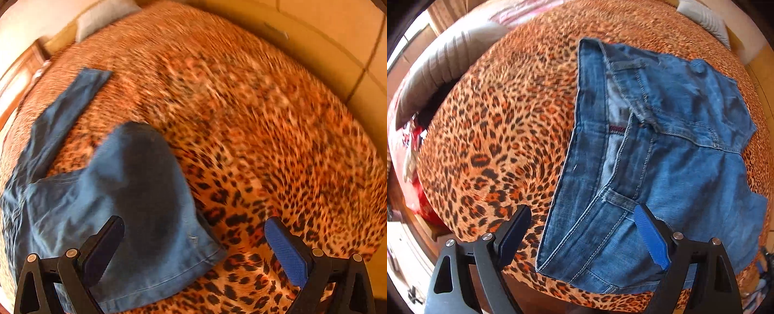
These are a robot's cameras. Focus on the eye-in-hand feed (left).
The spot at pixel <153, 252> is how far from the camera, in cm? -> 15.0 cm
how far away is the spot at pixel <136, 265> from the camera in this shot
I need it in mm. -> 144 mm
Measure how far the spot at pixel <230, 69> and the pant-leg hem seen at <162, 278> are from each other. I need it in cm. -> 33.9 cm
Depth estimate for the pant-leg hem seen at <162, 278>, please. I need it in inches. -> 5.5 in
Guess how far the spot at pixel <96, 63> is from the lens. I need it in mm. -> 410 mm
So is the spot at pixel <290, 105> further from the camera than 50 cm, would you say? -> no
